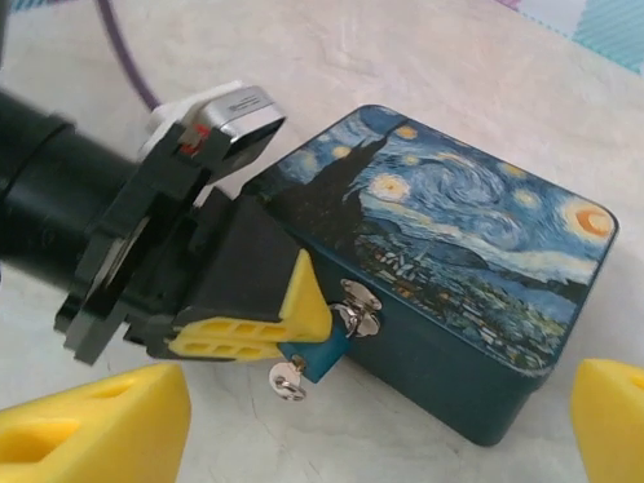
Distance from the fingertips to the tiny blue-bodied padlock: 13.8 centimetres.
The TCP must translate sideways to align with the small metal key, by 3.6 centimetres to the left.
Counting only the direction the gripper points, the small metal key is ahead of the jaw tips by 9.1 centimetres.
